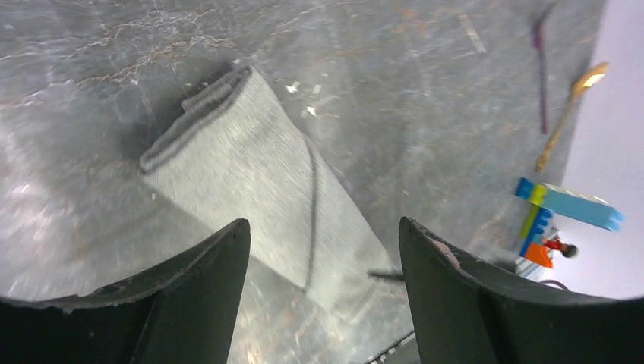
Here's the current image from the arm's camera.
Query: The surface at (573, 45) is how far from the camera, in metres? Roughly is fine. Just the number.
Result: 0.51
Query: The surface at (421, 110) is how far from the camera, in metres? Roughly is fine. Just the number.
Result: 0.34
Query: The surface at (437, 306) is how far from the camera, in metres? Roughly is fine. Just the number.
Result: 0.10
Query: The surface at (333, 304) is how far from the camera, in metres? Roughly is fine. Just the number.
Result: 0.34
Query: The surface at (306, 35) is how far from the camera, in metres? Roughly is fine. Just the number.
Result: 0.24
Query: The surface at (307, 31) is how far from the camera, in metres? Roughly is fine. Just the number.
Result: 0.24
